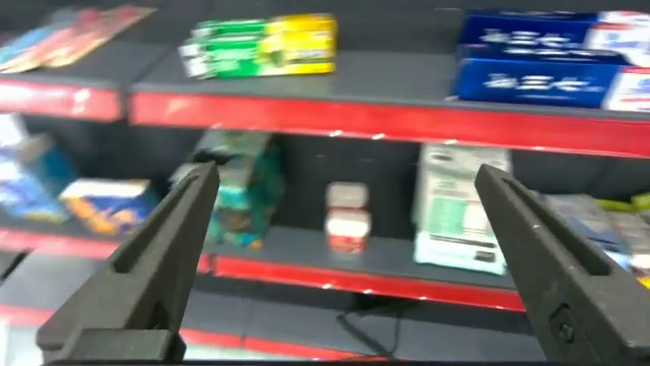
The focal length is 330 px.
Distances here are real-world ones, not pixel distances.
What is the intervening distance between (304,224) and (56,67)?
1.644 feet

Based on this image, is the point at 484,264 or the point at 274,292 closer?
the point at 484,264

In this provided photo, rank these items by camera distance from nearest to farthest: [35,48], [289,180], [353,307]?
[35,48]
[289,180]
[353,307]

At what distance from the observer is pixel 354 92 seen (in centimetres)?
40.6

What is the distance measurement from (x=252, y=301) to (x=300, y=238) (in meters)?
0.364

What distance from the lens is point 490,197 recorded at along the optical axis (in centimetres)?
11.8

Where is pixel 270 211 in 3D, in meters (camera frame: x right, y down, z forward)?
(-0.120, 0.051, 0.732)

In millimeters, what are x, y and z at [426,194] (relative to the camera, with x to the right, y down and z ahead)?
(204, 12, 677)

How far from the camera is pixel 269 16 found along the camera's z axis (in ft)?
1.912

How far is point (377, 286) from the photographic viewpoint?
67.1 centimetres

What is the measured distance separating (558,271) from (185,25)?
0.623 meters

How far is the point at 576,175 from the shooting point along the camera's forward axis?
75.9 cm

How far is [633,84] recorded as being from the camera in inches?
13.82

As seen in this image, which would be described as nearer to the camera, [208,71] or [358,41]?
[208,71]

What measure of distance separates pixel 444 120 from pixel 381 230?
1.284 feet

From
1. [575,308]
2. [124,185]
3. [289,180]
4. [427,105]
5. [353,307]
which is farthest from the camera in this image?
[353,307]

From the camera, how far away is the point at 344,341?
0.904 m

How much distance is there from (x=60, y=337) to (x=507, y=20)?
20.87 inches

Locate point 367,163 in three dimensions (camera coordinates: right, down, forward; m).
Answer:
(0.099, -0.060, 0.792)

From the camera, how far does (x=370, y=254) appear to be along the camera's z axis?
69.8 cm

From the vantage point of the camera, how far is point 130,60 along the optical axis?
46.9cm

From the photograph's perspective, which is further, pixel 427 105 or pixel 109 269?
pixel 427 105

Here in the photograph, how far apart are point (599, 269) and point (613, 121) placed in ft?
1.272
